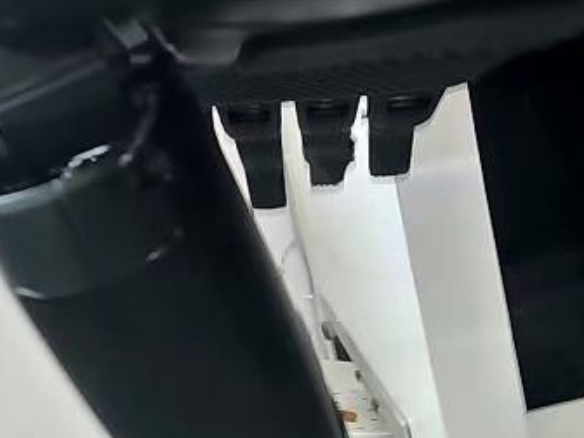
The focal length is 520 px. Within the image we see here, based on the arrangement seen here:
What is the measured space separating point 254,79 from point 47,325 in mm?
42

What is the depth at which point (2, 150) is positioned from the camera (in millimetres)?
60

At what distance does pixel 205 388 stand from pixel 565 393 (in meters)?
0.289

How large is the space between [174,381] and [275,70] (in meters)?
0.043

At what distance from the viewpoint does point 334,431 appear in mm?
82

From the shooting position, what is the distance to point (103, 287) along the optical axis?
6.2cm

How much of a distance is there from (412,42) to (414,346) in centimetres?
22.9

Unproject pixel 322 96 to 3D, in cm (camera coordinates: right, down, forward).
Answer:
(0.5, -1.9, 8.2)

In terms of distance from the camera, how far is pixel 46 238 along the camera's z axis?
2.30 inches

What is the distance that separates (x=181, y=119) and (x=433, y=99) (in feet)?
0.288

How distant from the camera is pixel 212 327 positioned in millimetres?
68

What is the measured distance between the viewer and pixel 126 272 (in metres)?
0.062

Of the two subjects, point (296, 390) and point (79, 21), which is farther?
point (296, 390)

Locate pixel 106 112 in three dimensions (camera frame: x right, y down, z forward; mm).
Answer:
(-21, -12, 59)

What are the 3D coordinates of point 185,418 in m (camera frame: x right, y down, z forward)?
(-0.015, 0.028, 0.070)

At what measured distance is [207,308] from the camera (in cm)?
6.7

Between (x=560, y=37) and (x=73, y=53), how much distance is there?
0.055m

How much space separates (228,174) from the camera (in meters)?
0.069

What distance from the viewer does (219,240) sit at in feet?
0.219
